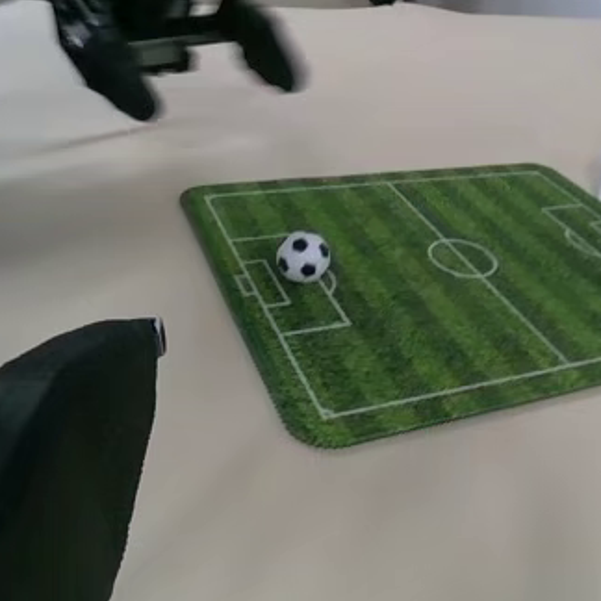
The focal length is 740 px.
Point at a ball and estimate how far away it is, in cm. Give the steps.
Position in the image: (303, 258)
Endpoints: (277, 257), (331, 257)
Apparent size = 331 − 277 = 54 px
Physical size ≈ 2.4 cm
Depth = focal length × physical size ÷ apparent size = 740 × 2.4 ÷ 54 = 32.9 cm
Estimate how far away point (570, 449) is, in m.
0.255
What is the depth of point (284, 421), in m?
0.251
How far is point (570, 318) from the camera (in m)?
0.327
